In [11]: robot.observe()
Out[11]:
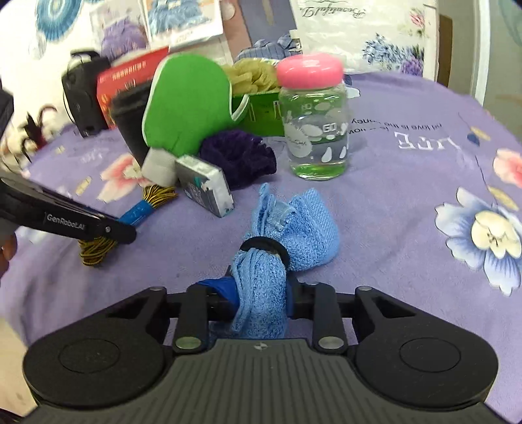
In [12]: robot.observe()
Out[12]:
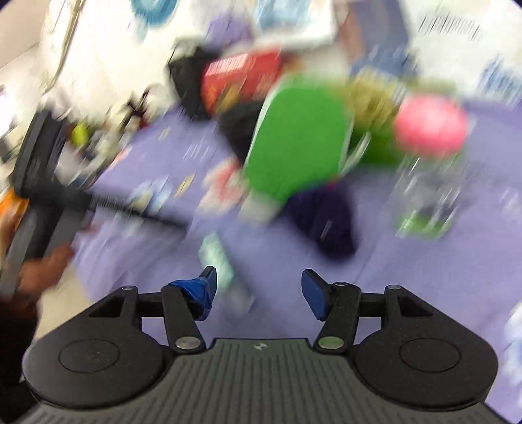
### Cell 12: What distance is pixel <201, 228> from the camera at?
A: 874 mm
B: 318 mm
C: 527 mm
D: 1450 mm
B

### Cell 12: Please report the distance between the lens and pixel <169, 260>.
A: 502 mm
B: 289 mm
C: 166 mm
B

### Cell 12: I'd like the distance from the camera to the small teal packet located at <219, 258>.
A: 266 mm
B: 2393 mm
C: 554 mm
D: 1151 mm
A

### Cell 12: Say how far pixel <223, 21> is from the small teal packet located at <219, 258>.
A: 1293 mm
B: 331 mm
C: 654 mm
C

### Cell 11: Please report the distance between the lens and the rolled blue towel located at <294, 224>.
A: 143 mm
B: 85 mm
A

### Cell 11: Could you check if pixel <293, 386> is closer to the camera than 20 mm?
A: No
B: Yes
A

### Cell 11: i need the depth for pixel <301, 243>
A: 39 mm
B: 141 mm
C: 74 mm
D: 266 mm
B

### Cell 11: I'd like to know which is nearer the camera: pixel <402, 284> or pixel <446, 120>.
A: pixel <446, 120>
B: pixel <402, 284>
B

